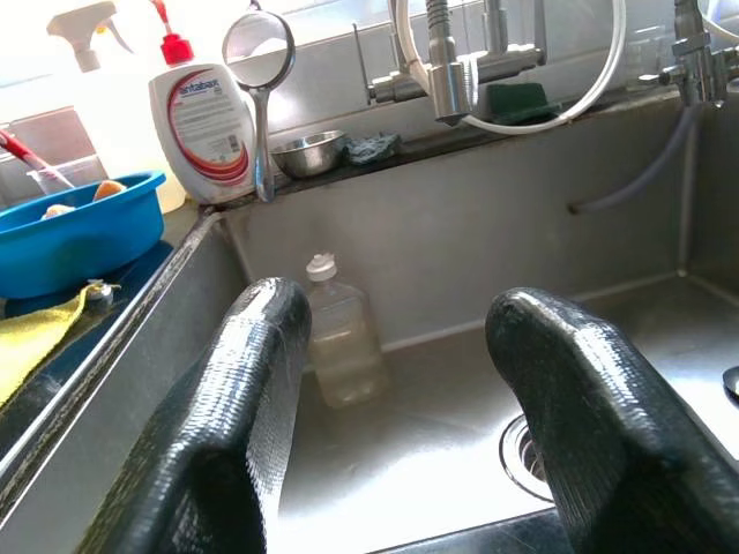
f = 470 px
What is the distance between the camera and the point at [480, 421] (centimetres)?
46.5
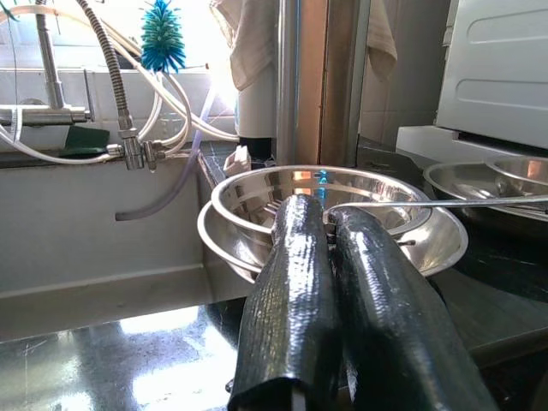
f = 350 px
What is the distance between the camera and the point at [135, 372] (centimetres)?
16.2
